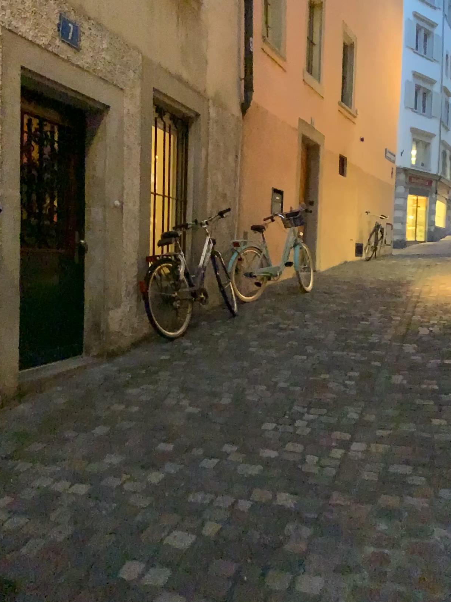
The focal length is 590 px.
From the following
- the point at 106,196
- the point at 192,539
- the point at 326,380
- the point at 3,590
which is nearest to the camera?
the point at 3,590

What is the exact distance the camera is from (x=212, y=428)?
3168 mm

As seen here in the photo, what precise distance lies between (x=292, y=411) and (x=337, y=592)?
1.55 metres

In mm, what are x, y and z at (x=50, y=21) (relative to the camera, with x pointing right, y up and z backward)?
(-1100, 1757, -3680)

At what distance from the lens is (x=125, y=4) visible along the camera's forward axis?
4.55 m

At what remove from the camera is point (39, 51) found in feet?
11.9

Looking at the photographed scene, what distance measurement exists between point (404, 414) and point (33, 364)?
7.97 feet

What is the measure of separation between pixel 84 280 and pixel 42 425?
1.53 meters

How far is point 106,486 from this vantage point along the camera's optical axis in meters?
2.55

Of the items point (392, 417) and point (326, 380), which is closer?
point (392, 417)

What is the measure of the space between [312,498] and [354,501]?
167 mm

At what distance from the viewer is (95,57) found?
4.19m

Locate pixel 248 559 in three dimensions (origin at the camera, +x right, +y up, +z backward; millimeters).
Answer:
(78, -874, -2038)

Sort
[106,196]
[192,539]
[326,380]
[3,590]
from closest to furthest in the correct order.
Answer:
[3,590]
[192,539]
[326,380]
[106,196]

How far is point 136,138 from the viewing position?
187 inches

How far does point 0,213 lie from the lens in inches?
135

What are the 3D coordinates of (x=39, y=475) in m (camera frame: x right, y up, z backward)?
(-0.82, -0.77, -2.67)

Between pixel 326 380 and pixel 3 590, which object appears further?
pixel 326 380

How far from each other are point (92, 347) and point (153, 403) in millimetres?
1217

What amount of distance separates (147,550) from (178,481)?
50 centimetres

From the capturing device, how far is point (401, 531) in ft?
7.10

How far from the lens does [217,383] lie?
153 inches
